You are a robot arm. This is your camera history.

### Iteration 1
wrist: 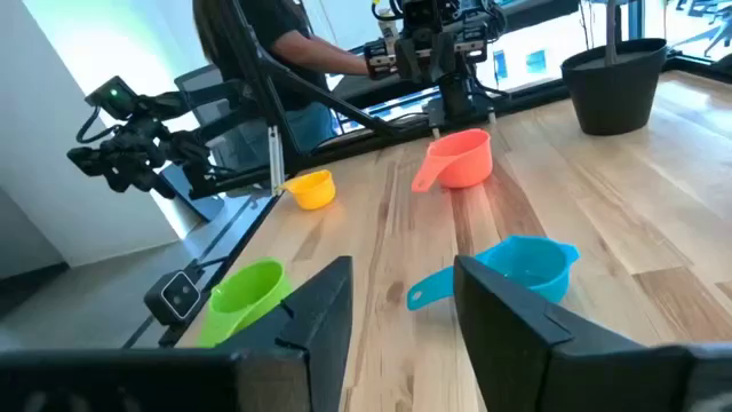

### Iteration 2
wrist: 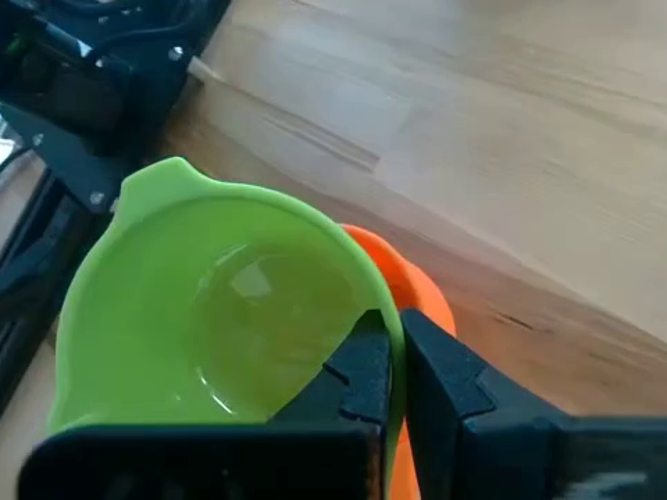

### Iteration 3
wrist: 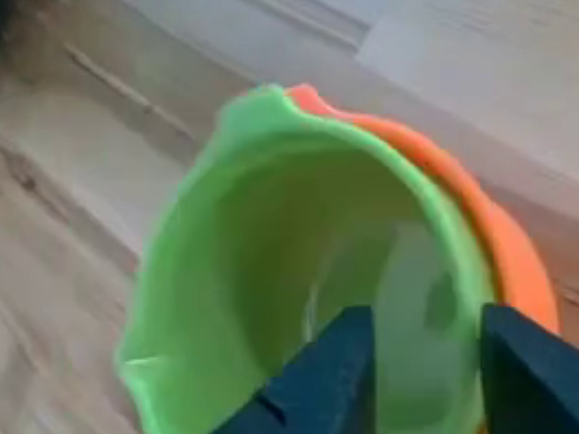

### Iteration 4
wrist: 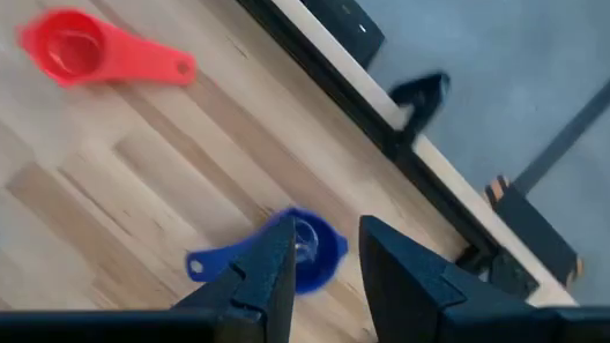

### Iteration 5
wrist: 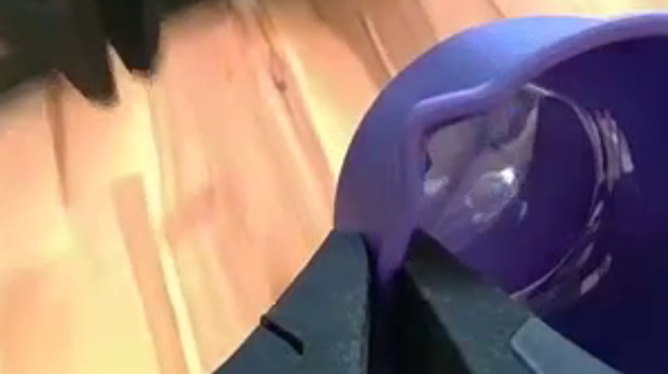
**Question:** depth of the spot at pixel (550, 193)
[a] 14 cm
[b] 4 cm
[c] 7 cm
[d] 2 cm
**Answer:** a

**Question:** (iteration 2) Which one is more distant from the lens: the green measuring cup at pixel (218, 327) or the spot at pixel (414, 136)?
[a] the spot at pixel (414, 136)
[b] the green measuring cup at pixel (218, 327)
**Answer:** a

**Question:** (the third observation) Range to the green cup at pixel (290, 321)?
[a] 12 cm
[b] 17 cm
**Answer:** b

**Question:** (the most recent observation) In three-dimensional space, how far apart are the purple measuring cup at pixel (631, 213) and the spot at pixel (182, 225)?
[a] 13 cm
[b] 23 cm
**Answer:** b

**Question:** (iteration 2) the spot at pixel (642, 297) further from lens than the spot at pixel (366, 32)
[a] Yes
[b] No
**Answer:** b

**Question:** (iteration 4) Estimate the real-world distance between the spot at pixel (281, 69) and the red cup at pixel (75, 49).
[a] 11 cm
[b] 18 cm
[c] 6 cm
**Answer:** b

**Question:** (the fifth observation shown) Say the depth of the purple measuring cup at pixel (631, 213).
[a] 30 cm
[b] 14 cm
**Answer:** b

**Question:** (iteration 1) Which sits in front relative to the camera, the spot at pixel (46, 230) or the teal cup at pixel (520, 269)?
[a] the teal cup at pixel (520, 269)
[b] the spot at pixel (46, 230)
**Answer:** a

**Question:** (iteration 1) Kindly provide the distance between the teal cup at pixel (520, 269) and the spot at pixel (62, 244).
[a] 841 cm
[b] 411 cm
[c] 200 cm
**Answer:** b

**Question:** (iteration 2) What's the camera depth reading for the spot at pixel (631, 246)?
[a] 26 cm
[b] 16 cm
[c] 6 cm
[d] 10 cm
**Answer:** b

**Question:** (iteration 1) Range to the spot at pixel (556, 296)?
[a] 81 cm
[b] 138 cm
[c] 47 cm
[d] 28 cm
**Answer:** d

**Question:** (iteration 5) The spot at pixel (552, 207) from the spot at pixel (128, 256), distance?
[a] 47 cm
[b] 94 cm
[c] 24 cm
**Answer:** c

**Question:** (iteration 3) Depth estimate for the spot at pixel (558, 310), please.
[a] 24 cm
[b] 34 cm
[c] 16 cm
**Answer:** c

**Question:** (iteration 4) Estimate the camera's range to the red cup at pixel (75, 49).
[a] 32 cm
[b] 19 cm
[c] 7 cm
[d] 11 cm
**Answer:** a

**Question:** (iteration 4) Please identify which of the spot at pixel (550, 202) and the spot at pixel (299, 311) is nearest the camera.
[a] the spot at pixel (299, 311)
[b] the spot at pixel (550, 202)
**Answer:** a

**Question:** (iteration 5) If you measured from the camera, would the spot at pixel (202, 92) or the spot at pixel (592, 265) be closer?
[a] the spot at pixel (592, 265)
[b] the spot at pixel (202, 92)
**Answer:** a

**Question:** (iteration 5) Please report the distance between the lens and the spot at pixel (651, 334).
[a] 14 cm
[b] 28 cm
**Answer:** a

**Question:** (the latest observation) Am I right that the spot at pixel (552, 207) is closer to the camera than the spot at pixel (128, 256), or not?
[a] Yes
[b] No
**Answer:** a

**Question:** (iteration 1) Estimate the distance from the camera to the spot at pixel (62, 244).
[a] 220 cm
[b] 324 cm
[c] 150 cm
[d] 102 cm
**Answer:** b

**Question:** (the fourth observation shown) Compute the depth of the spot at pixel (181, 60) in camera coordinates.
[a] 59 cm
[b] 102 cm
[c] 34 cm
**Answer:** c

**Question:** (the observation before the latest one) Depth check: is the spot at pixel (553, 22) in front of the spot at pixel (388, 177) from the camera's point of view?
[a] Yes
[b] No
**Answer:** b

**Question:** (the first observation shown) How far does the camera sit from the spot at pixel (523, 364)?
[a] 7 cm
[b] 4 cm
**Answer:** a

